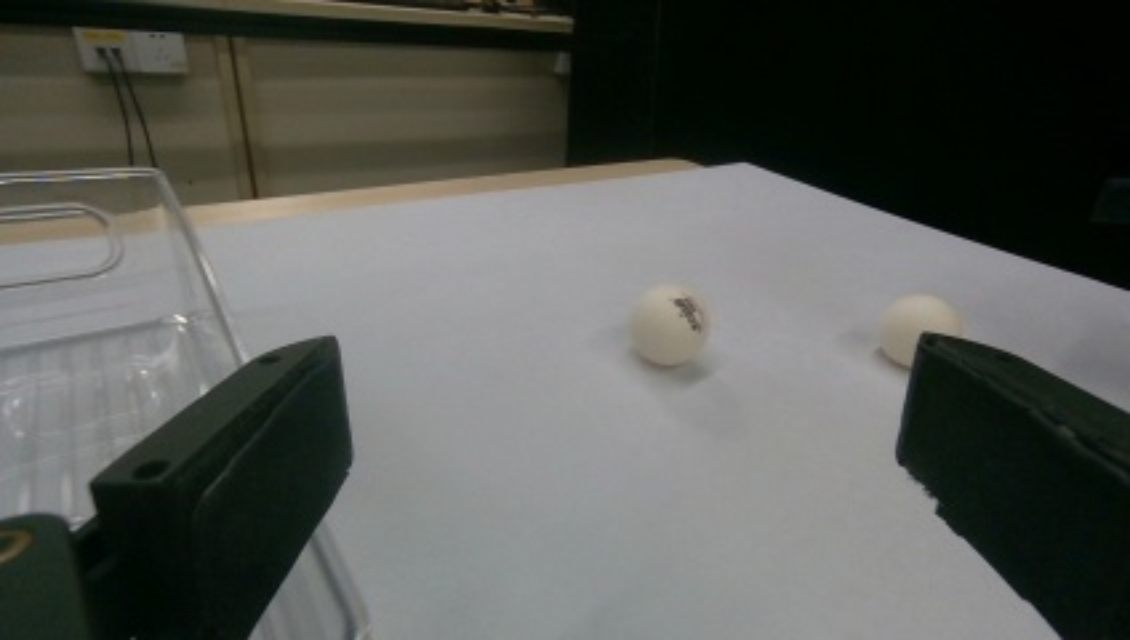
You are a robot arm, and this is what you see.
Q: Not the length, the width: how wide is the ping-pong ball at pixel <670, 313> (centimetres)? Roughly is fine. Reply in plain English.
A: The ping-pong ball at pixel <670, 313> is approximately 3 centimetres in width.
Q: Could you tell me how far apart the ping-pong ball at pixel <670, 313> and the white ball at pixel <920, 313> really are (centimetres)? Roughly is fine. Reply in plain English.
A: From the ping-pong ball at pixel <670, 313> to the white ball at pixel <920, 313> it is 14 centimetres.
